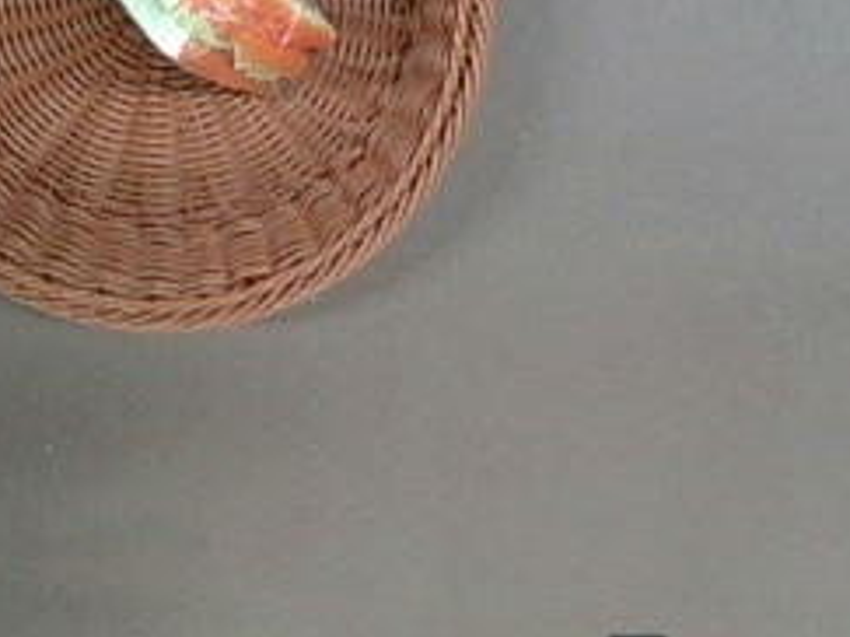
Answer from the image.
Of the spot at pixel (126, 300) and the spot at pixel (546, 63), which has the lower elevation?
The spot at pixel (546, 63).
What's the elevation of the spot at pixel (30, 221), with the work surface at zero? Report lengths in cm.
Approximately 2.8 cm.
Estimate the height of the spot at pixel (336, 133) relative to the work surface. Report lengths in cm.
Approximately 1.6 cm.
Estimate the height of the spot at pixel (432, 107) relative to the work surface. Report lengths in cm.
Approximately 4.9 cm.
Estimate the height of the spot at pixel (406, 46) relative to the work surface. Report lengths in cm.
Approximately 1.9 cm.
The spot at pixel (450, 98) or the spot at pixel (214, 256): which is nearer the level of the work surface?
The spot at pixel (214, 256).
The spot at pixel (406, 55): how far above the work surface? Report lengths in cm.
Approximately 2.0 cm.
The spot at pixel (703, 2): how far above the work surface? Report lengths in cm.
Approximately 0.0 cm.
